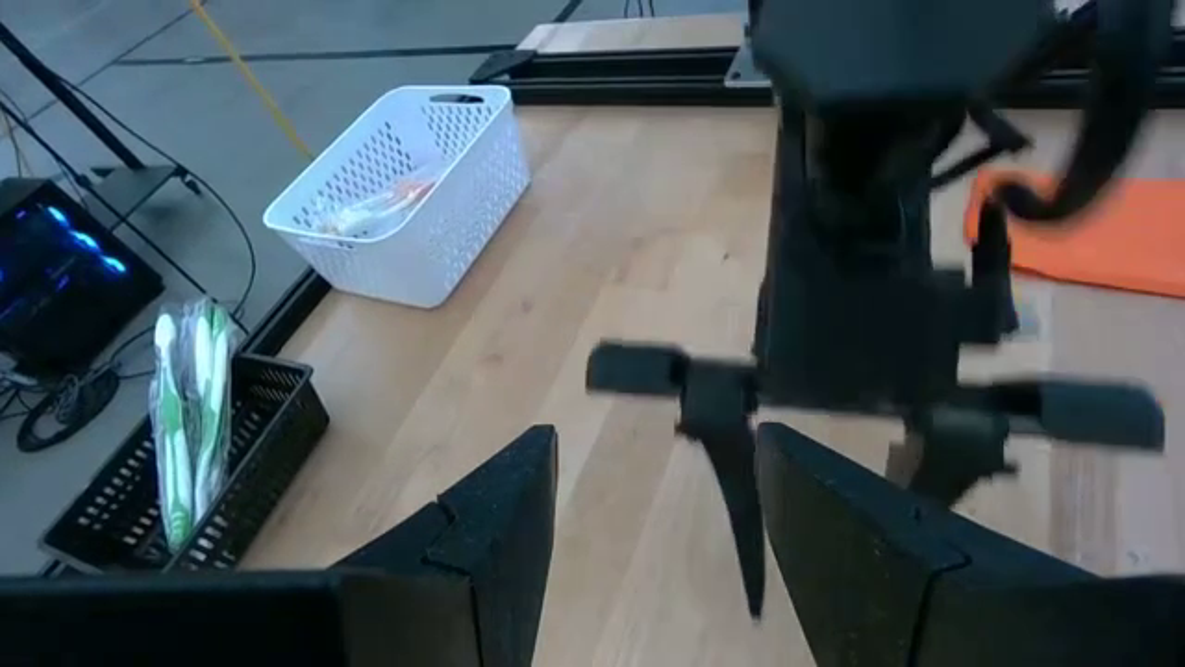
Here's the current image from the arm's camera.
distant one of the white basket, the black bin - the white basket
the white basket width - 21.2 cm
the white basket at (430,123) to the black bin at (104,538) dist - 41.2 cm
